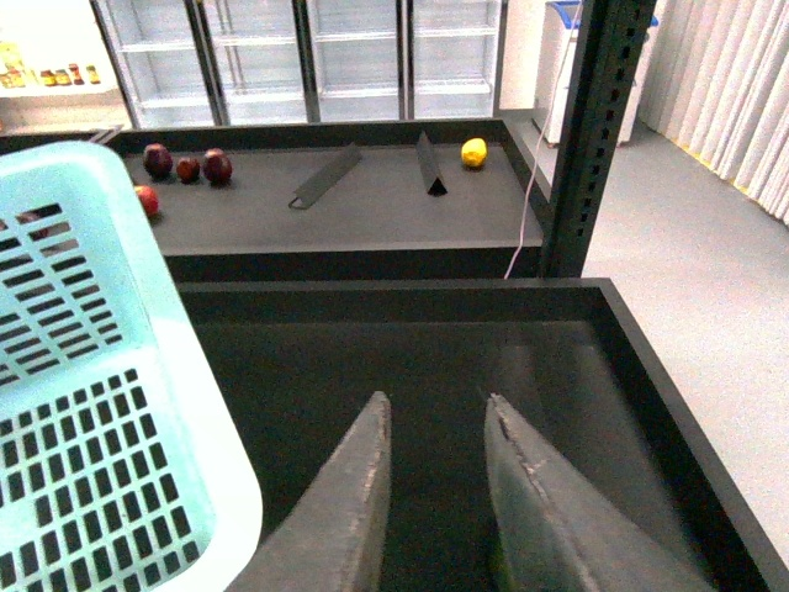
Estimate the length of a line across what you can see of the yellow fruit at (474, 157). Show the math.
True size ≈ 8.3 cm
Endpoints: (474, 138), (474, 169)
Apparent size = 169 − 138 = 31 px
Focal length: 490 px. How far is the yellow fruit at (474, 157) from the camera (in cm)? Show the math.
Distance from the camera = focal length × true size ÷ apparent size = 490 × 8.3 ÷ 31 = 131.2 cm
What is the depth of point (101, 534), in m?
0.333
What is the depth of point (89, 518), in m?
0.340
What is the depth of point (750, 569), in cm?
43.7
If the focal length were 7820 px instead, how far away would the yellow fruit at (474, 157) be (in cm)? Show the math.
Distance from the camera = focal length × true size ÷ apparent size = 7820 × 8.3 ÷ 31 = 2093.7 cm
